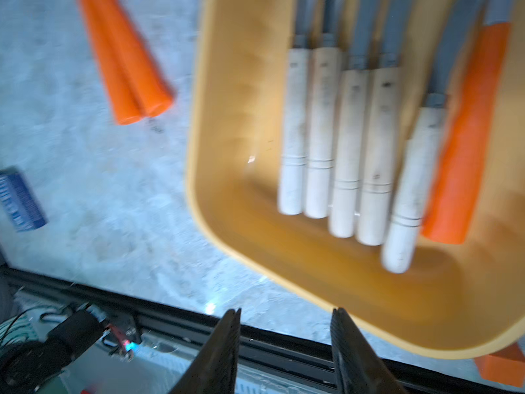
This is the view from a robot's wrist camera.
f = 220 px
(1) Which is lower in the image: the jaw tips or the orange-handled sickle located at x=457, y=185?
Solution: The jaw tips are lower in the image.
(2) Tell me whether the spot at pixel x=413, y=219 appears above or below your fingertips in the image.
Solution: In the image, the spot at pixel x=413, y=219 is above the fingertips.
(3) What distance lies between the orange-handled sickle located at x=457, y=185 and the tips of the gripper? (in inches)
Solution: The fingertips are 6.5in from the orange-handled sickle located at x=457, y=185.
